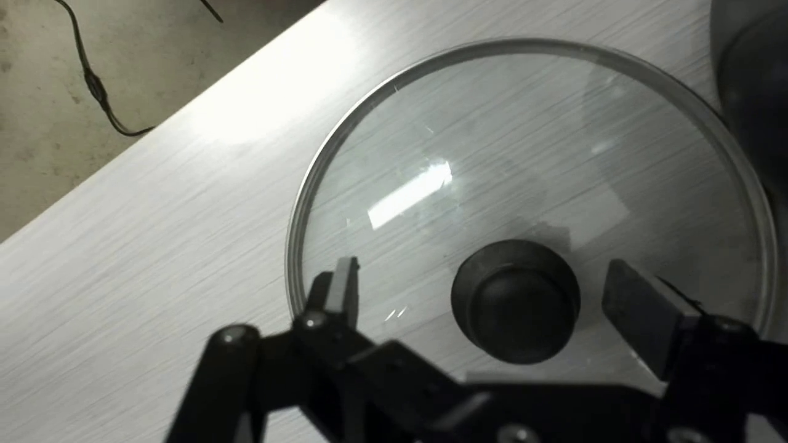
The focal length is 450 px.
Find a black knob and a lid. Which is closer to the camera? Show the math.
Black knob: at (515, 290), depth ~ 18.8 cm
Lid: at (532, 140), depth ~ 23.3 cm
Compare the depths: 18.8 < 23.3
Closer: black knob
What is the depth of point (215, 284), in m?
0.277
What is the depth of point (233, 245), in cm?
27.0
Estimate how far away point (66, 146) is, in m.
1.254
